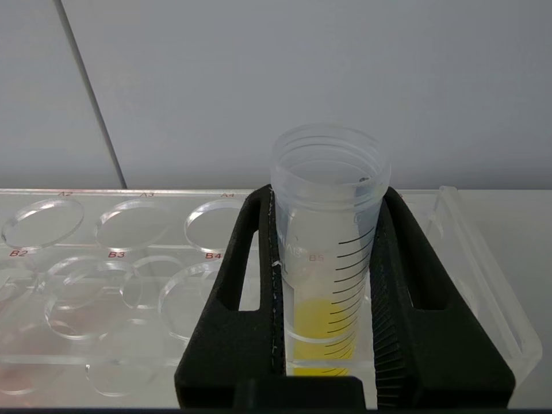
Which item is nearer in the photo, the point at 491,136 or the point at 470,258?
the point at 470,258

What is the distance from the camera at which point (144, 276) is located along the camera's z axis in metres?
0.20

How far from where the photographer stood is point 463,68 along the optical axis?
0.24m

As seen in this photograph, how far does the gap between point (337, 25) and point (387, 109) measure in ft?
0.22

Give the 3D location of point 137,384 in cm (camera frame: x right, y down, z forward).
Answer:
(-6.1, 7.8, 16.5)

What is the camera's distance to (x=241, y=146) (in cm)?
28.2

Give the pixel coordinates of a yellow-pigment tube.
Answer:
[329, 241]

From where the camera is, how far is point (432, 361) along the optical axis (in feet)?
0.22

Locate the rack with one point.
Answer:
(92, 230)

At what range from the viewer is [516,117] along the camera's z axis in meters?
0.26

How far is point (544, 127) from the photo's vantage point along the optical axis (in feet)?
0.87

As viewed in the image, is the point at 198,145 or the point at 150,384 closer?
the point at 150,384

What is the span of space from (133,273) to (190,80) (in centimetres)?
13.1

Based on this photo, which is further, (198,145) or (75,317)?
(198,145)

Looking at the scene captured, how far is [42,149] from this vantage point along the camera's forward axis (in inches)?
11.38

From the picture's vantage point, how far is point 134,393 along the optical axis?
163 mm

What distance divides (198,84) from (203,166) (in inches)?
2.52

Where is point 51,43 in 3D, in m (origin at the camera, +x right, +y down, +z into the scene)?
(-0.141, -0.102, 0.240)

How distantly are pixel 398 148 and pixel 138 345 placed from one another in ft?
0.71
